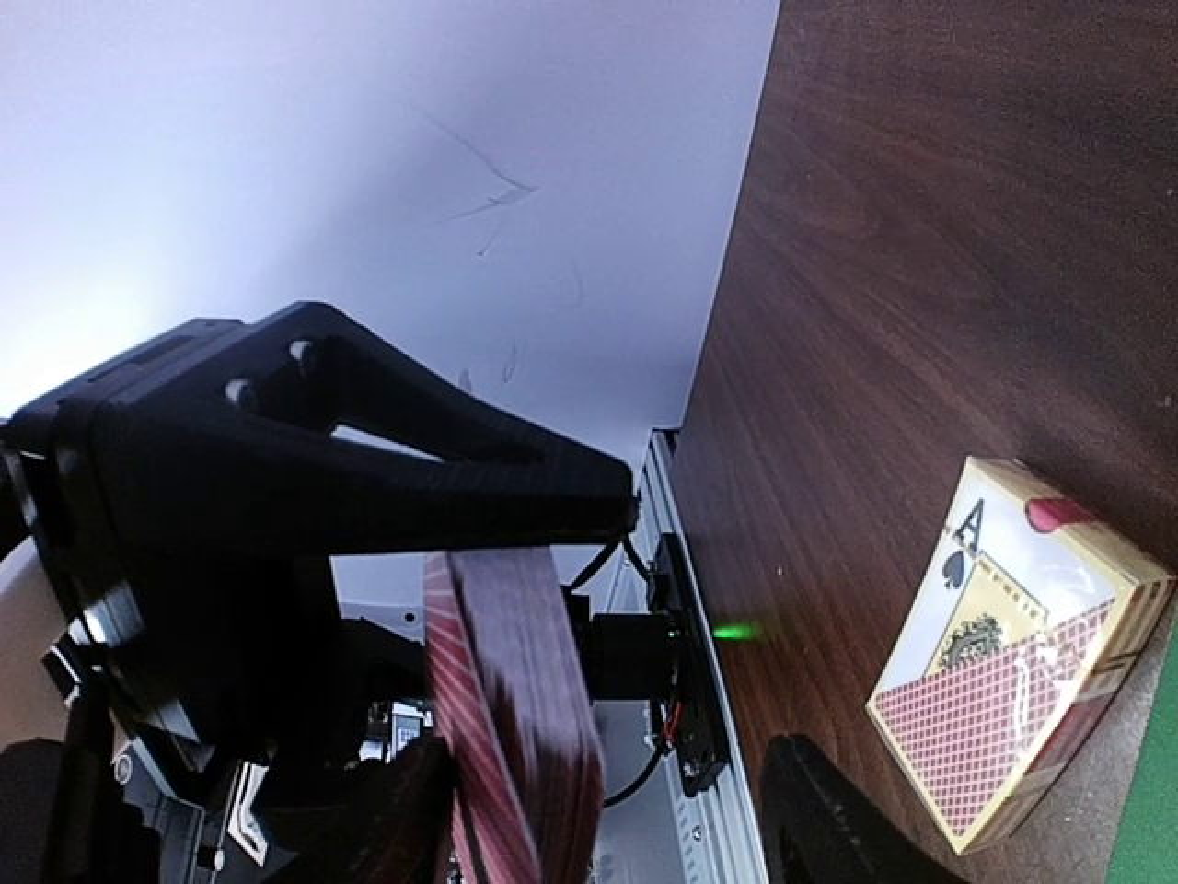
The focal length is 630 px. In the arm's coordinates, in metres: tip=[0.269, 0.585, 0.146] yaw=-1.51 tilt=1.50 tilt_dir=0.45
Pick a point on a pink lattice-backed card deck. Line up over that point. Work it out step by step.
Pink lattice-backed card deck: at (1037, 608)
Where the gripper would land: (608, 772)
Offset right in the picture ≈ 0.009 m
Offset up in the picture ≈ 0.028 m
Picture right, in the arm's axes = (cos(yaw), sin(yaw)) = (cos(-1.51), sin(-1.51)) = (0.061, -0.998)
Picture up, in the arm's axes = (-sin(yaw), cos(yaw)) = (0.998, 0.061)
Move = offset right * picture right + offset up * picture up = 0.009 * (0.061, -0.998) + 0.028 * (0.998, 0.061) = (0.028, -0.007) m
Goal = tip + move = (0.269, 0.585) + (0.028, -0.007) = (0.297, 0.578) m
Distance to move = sqrt(0.028^2 + (-0.007)^2) = 0.029 m
Already lined up (within 0.02 m)? 0.029 >= 0.02, so no
